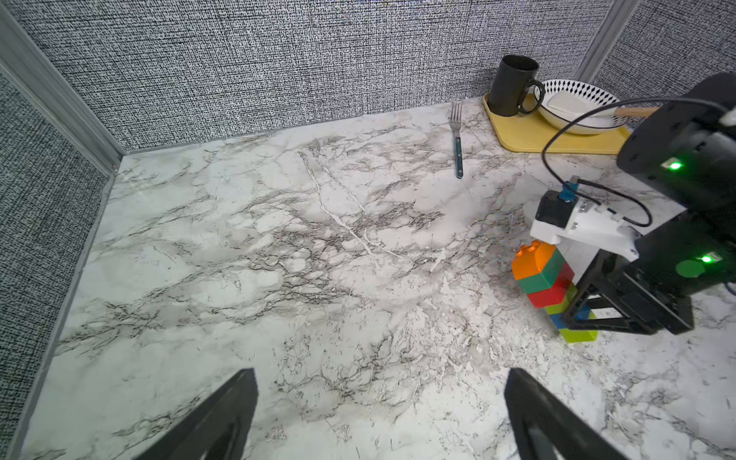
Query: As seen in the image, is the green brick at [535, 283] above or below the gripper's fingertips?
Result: In the image, the green brick at [535, 283] is above the gripper's fingertips.
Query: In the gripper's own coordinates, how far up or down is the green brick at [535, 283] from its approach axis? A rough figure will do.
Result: Move the gripper 8 cm down.
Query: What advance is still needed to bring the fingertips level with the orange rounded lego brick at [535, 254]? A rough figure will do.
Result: Approximately 18 cm.
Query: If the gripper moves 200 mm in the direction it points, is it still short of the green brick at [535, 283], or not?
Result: no
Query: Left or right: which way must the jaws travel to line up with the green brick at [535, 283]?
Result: I'd say right.
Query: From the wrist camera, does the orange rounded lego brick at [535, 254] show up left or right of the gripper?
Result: Hmm, right.
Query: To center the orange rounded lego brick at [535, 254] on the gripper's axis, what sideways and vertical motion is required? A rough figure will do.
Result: Shift 17 cm right and 6 cm down.
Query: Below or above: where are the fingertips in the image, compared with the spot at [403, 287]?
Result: The fingertips appear below the spot at [403, 287] in the image.
